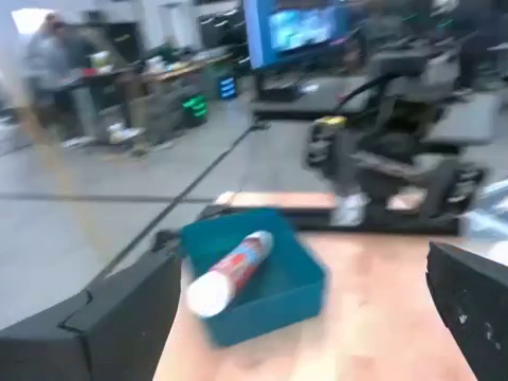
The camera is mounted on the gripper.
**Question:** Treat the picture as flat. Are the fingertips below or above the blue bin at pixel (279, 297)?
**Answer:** above

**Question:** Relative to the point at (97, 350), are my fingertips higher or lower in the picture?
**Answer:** higher

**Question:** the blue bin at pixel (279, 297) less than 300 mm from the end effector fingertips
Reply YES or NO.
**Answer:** NO

